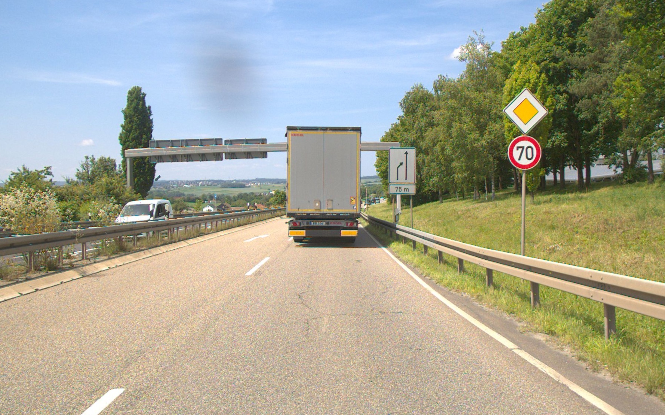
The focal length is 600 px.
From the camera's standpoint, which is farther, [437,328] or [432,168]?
[432,168]

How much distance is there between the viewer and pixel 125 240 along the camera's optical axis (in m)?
17.7

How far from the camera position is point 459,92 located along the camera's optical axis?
3998cm

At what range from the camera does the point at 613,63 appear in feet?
97.7

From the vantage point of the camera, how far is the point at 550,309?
7.67 m

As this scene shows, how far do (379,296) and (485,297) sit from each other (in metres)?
1.73

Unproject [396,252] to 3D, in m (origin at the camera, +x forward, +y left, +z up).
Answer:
(18.70, -1.97, -1.34)

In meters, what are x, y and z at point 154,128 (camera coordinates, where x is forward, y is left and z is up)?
(61.60, 18.13, 7.73)

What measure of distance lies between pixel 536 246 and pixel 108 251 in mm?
12098

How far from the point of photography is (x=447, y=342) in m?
6.74

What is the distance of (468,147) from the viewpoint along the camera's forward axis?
3837 centimetres

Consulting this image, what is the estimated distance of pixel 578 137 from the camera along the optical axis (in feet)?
139

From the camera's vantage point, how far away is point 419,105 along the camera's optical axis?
57477mm

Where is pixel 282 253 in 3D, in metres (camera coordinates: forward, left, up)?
(18.43, 1.52, -1.34)

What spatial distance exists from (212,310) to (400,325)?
2744 mm

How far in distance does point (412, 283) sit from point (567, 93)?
30205 mm

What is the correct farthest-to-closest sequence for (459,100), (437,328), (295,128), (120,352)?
(459,100) > (295,128) > (437,328) > (120,352)

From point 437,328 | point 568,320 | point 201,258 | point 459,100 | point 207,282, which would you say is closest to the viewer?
point 568,320

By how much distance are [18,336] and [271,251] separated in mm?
12448

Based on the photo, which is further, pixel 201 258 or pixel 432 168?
pixel 432 168

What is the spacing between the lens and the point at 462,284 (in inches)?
423

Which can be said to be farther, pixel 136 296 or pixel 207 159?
pixel 207 159

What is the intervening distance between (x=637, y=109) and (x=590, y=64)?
56.6 feet
